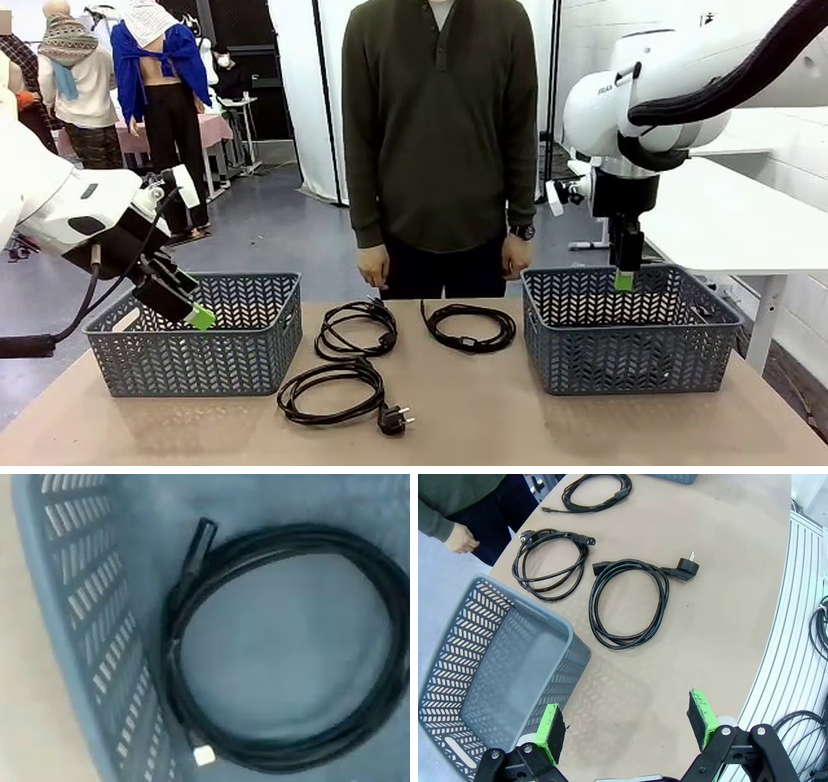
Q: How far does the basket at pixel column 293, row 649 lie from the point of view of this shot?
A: 32.0 cm
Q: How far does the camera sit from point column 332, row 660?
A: 32.3 cm
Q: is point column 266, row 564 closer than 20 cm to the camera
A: no
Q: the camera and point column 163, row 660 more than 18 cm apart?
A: yes
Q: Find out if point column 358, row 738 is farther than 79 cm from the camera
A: no
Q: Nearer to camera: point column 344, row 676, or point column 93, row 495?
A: point column 93, row 495
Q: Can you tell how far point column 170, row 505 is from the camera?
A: 28.8 cm
